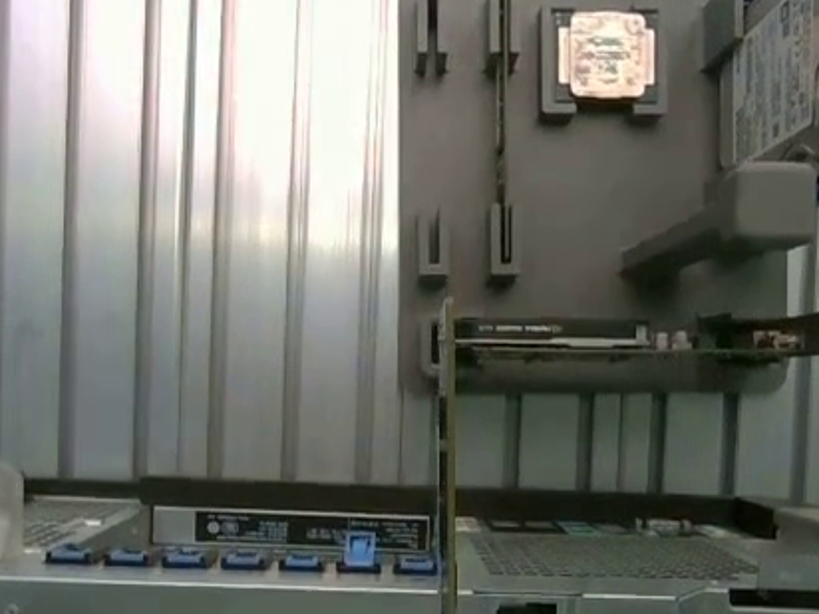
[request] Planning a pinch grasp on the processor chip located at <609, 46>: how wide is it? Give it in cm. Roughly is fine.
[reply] Close to 5 cm.
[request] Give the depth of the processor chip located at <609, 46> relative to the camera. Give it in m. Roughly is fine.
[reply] The camera is 0.40 m from the processor chip located at <609, 46>.
